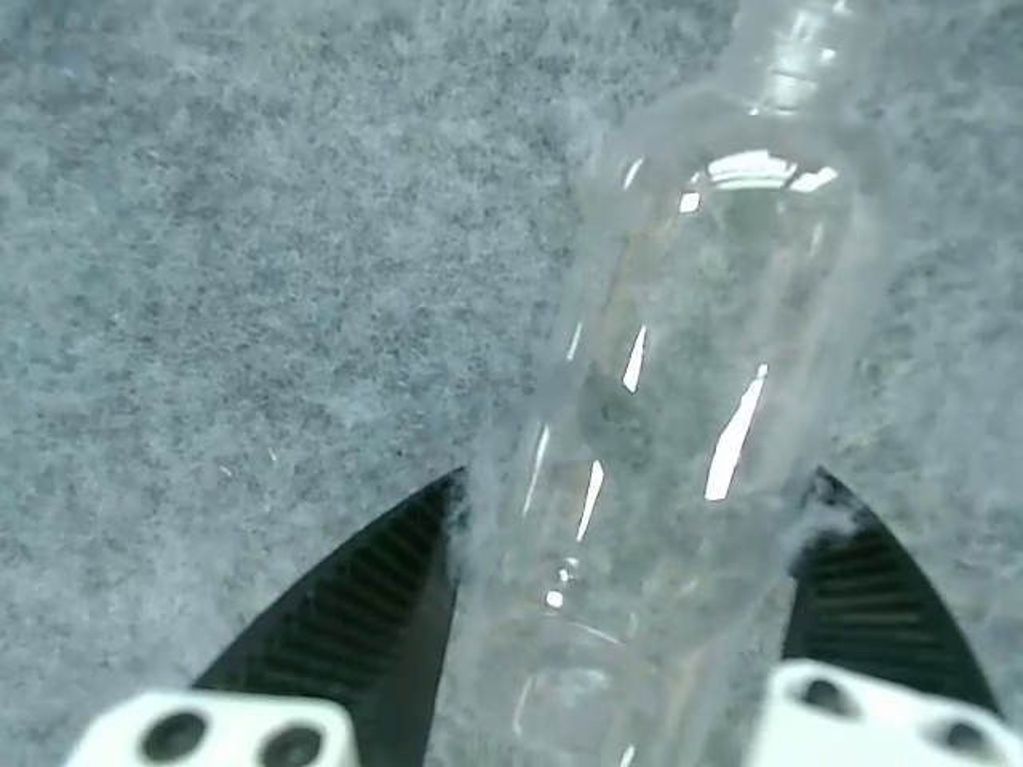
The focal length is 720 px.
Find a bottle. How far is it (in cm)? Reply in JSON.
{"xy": [729, 275], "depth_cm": 11.0}
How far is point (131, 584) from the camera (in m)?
0.142
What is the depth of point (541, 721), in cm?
12.9
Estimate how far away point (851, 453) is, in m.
0.123
